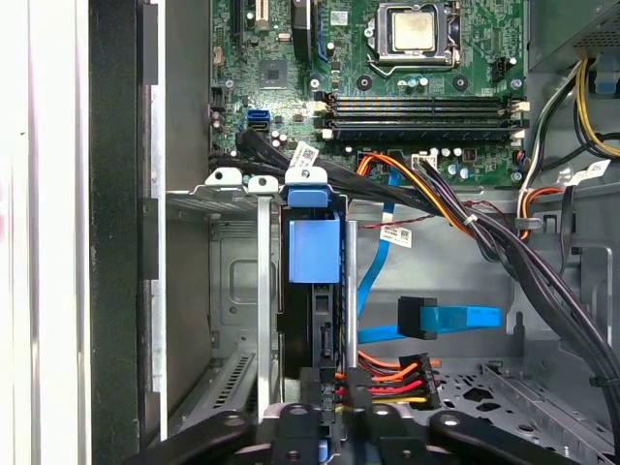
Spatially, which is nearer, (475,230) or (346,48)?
(475,230)

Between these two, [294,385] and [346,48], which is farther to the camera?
[346,48]

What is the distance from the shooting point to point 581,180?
23.2 cm

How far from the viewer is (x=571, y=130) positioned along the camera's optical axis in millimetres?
305

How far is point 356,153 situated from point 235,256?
0.413 feet

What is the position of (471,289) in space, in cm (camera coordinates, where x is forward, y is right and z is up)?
(31.9, 13.6, -4.3)

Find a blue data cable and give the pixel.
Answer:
(450, 317)

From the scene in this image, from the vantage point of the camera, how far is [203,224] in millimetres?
296

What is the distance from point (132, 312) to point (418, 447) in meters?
0.110

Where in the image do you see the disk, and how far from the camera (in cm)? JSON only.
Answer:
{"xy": [315, 292], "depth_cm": 16.6}

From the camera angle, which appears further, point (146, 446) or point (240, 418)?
point (146, 446)

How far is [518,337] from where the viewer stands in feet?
1.040

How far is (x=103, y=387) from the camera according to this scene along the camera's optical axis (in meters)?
0.145

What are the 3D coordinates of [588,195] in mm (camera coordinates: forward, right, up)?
(225, 166, 26)

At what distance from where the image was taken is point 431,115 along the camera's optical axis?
0.964ft

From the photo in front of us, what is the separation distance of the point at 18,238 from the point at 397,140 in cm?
32.6

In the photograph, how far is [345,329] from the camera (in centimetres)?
17.3

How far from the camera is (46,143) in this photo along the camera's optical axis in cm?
32.5

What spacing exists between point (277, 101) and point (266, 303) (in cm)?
19.4
